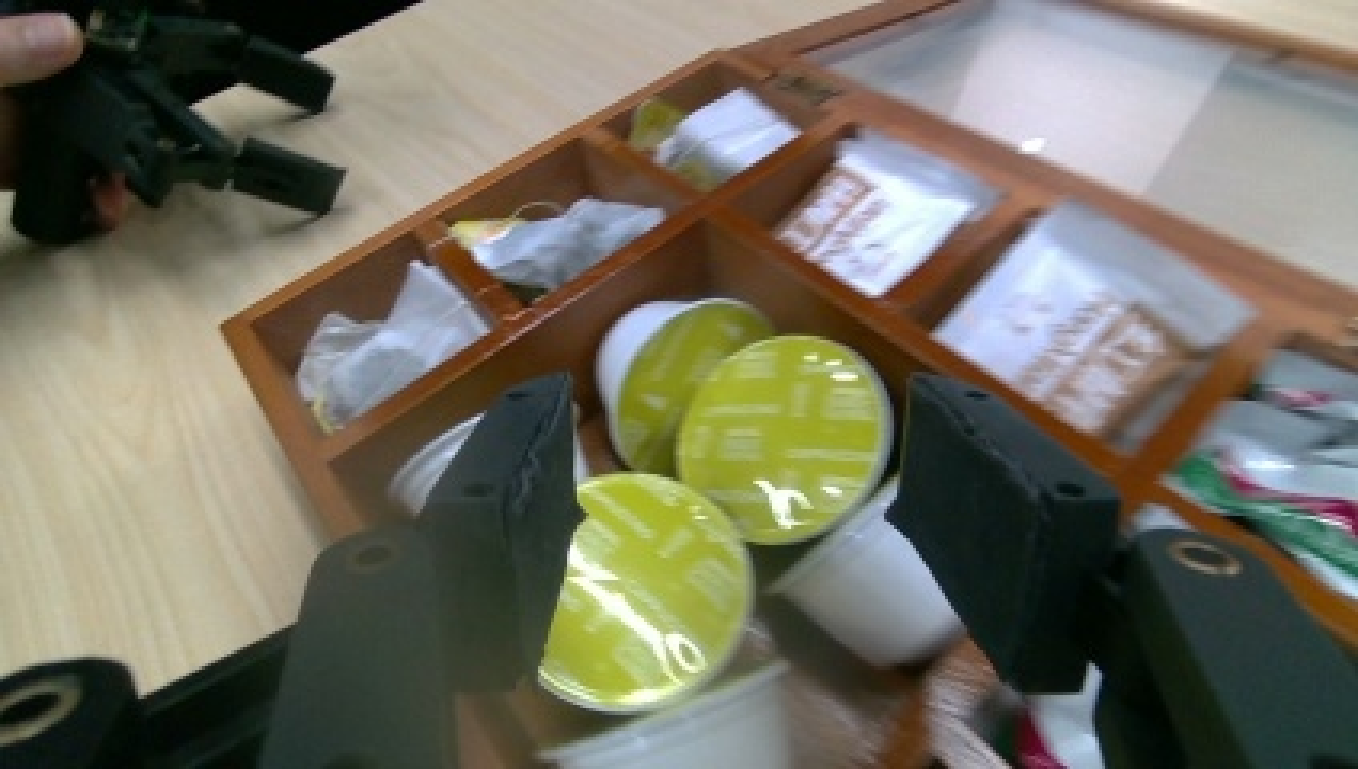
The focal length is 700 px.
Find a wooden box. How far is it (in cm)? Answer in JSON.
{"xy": [715, 254], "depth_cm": 20.6}
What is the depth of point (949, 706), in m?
0.125
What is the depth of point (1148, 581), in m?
0.062
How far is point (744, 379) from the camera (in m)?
0.177
